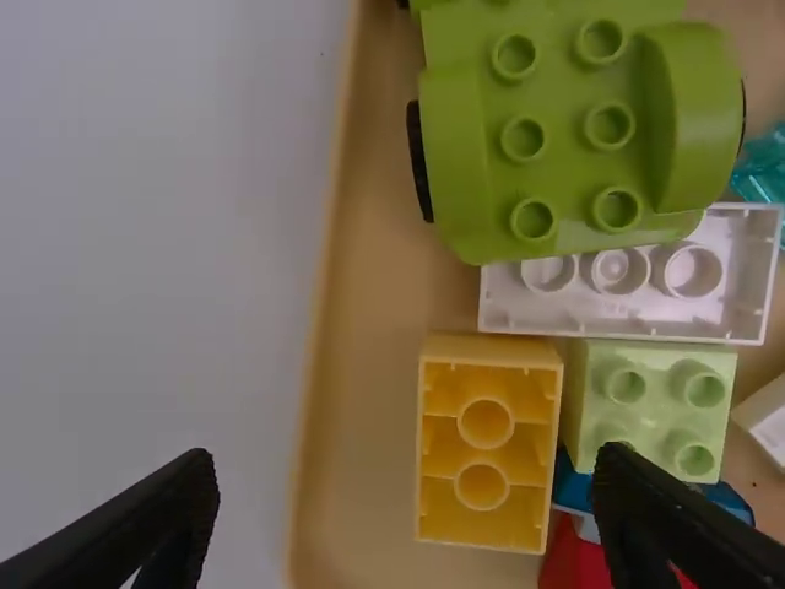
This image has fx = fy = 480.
If a spotlight sweeping sideways lit the pale green block located at x=653, y=410 first and then the hollow-side-up block located at x=485, y=442, which way was it moving, right or left?
A) left
B) right
A) left
Is the pixel column number of the pale green block located at x=653, y=410 higher than that of the image's centre column?
A) yes
B) no
A) yes
